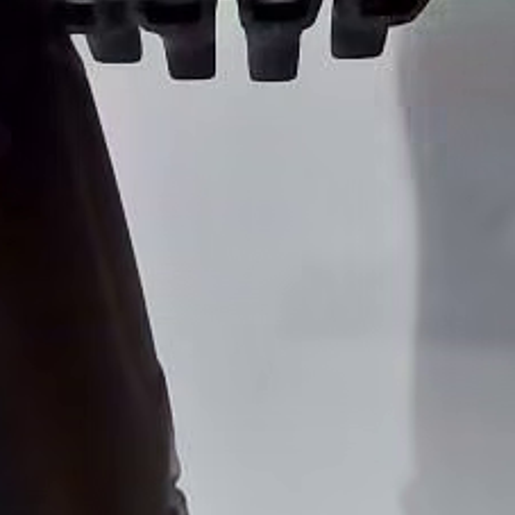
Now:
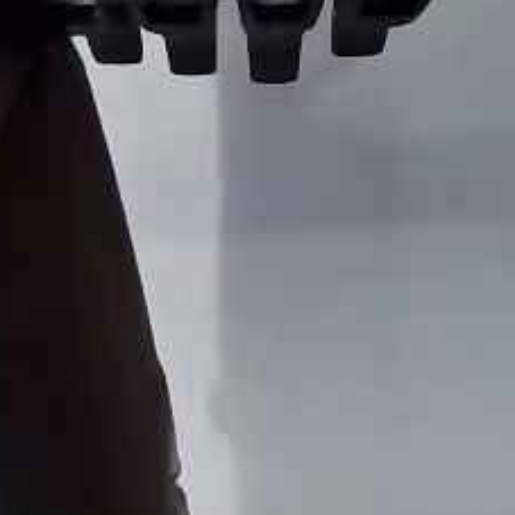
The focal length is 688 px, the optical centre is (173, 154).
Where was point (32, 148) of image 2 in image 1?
on the gripper
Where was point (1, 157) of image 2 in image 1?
on the gripper
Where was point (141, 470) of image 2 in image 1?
on the gripper
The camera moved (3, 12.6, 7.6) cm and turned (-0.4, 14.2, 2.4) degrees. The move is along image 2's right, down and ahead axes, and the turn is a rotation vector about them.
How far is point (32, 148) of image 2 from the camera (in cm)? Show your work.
Same point in image 1: it moves with the camera, so can't triangulate
Depth by eye ≈ 6.3 cm
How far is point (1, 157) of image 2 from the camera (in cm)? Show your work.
Same point in image 1: it moves with the camera, so can't triangulate
Depth by eye ≈ 5.8 cm
